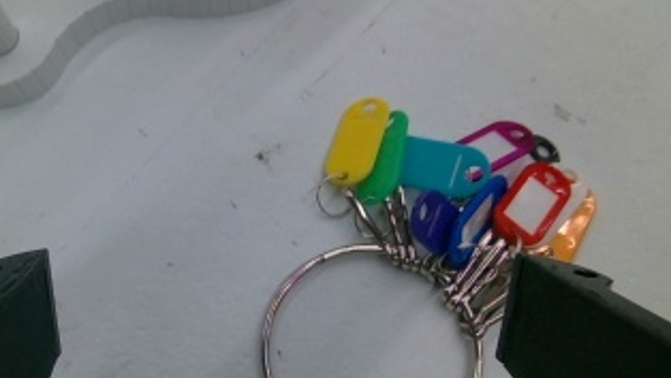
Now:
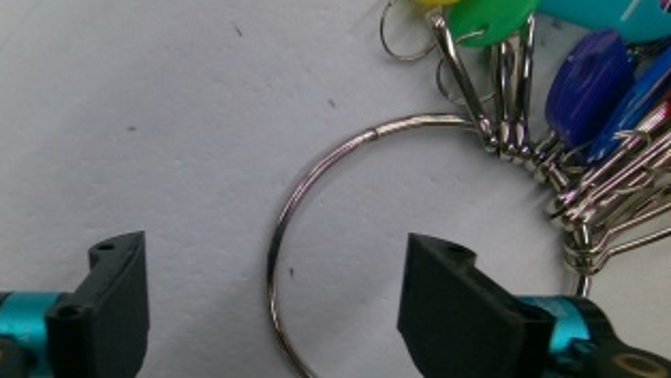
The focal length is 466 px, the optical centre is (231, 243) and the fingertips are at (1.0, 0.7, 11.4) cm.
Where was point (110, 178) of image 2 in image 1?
[155, 296]
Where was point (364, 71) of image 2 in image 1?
[312, 224]
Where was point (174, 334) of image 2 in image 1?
out of view
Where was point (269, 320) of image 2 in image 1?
out of view
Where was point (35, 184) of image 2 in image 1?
[106, 303]
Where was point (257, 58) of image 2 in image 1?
[246, 220]
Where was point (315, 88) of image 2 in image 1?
[283, 235]
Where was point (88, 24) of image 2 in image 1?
[144, 206]
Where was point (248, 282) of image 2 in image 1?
[250, 362]
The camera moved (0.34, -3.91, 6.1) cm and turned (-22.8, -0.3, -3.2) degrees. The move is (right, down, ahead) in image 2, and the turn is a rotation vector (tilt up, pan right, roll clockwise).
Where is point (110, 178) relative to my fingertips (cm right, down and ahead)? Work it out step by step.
Match in image 1: (155, 296)
Lens distortion: small
Corrected for the turn = (155, 296) rotated by (22.8, 0.3, 3.2) degrees = (157, 102)
Shift in y = 102 − 178 = -76 px
Pixels from centre = 102 − 243 = -141 px
Depth = (focal length × move down − pixels from centre × move ahead) ÷ shift = (466 × (-3.91) − (-141) × 6.1) ÷ (-76) = (-1822.06 − (-860.1)) ÷ (-76) = -961.96 ÷ (-76) = 12.7 cm
Right of the camera = (x − centre x) × depth ÷ focal length = (110 − 231) × 12.7 ÷ 466 = -3.3 cm
Down from the camera = (y − centre y) × depth ÷ focal length = (178 − 243) × 12.7 ÷ 466 = -1.8 cm
From the fingertips = (right, down, depth) − fingertips = (-3.3, -1.8, 12.7) − (1.0, 0.7, 11.4) = (-4.3, -2.5, 1.3) cm
Between the fingers? no
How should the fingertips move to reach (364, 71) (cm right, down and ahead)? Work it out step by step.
Match in image 1: (312, 224)
Lens distortion: small
Corrected for the turn = (312, 224) rotated by (22.8, 0.3, 3.2) degrees = (330, 30)
Shift in y = 30 − 71 = -41 px
Pixels from centre = 30 − 243 = -213 px
Depth = (focal length × move down − pixels from centre × move ahead) ÷ shift = (466 × (-3.91) − (-213) × 6.1) ÷ (-41) = (-1822.06 − (-1299.3)) ÷ (-41) = -522.76 ÷ (-41) = 12.8 cm
Right of the camera = (x − centre x) × depth ÷ focal length = (364 − 231) × 12.8 ÷ 466 = 3.7 cm
Down from the camera = (y − centre y) × depth ÷ focal length = (71 − 243) × 12.8 ÷ 466 = -4.7 cm
From the fingertips = (right, down, depth) − fingertips = (3.7, -4.7, 12.8) − (1.0, 0.7, 11.4) = (2.7, -5.4, 1.4) cm
Between the fingers? no
